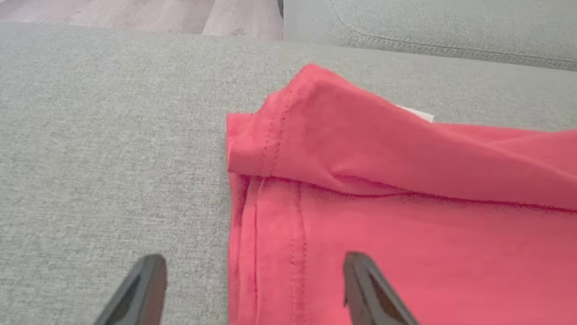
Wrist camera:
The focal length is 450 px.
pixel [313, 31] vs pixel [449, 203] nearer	Pixel [449, 203].
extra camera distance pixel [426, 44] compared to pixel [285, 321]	455 mm.
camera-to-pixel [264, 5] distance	1891 mm.
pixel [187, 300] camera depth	144 mm.
